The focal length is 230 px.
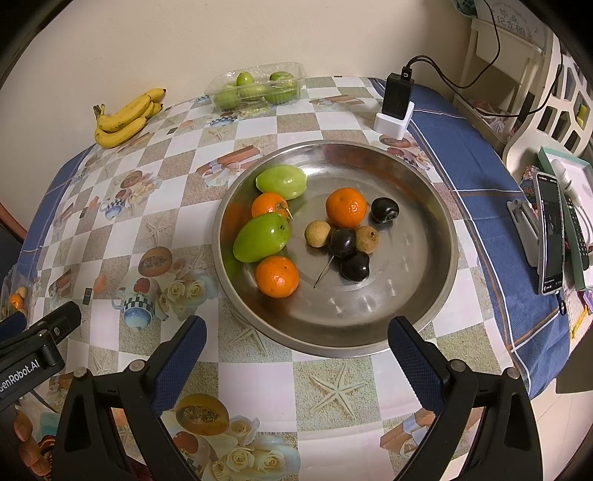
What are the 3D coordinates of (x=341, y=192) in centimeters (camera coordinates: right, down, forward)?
(4.3, -5.8, 20.6)

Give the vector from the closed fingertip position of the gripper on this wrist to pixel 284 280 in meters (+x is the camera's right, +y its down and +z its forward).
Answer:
(-0.010, -0.015, 0.051)

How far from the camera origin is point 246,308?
0.166 m

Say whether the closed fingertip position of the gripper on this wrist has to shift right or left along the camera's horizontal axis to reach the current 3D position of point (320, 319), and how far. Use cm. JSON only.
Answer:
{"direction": "right", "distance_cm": 2.0}

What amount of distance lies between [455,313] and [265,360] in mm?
184

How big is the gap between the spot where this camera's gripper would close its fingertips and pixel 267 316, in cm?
5.1

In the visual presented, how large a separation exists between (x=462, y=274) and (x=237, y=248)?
0.228 metres

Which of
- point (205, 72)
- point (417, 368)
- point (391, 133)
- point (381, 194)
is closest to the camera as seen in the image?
point (417, 368)

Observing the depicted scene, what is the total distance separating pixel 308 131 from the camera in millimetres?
308

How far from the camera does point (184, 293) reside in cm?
20.8

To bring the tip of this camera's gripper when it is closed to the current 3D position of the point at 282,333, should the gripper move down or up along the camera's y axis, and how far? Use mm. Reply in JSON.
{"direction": "down", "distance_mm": 20}

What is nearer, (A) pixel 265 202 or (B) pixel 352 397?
(B) pixel 352 397

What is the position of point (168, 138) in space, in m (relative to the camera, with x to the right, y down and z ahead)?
(-0.244, -0.223, 0.344)

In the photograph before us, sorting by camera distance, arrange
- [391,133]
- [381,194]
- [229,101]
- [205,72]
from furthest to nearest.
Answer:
[205,72]
[229,101]
[391,133]
[381,194]

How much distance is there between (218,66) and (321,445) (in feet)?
2.190

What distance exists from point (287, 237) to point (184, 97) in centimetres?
52.4

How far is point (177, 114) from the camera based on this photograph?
39.6cm

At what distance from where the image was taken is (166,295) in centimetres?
20.7

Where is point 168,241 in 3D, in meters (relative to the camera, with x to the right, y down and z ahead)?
(-0.150, -0.015, 0.239)

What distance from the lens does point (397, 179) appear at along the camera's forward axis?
23.3cm

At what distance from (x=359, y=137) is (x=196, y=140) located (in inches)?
10.40

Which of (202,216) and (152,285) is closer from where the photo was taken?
(152,285)

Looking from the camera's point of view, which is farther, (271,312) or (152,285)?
(152,285)

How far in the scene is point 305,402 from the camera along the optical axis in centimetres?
15.4

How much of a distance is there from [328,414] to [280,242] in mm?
148

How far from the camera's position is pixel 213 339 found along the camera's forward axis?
18.7cm

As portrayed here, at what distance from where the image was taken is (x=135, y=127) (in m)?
0.373
